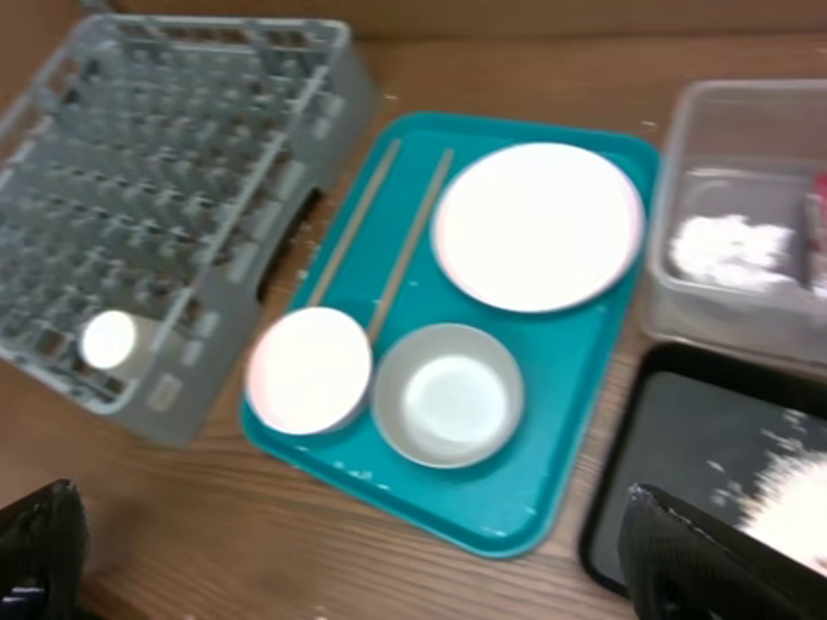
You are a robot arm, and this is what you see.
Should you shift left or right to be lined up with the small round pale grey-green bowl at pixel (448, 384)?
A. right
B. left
A
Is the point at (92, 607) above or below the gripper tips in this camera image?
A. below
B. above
A
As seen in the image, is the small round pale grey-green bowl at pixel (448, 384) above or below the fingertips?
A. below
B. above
B
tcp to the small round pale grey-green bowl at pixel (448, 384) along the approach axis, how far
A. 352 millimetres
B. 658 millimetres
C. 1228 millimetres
A
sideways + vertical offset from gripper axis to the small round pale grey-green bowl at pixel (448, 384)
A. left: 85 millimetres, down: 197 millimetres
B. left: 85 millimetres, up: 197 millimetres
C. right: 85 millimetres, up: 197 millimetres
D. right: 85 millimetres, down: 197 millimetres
D
